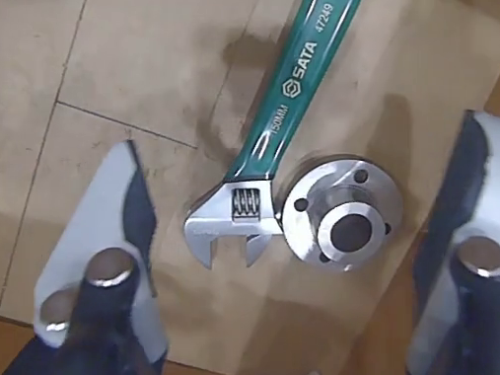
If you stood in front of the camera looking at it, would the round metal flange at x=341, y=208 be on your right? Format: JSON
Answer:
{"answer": "no"}
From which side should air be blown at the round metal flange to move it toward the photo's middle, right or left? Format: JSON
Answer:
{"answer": "right"}
